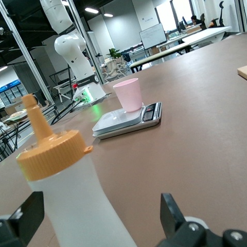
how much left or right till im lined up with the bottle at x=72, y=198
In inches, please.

0.7 in left

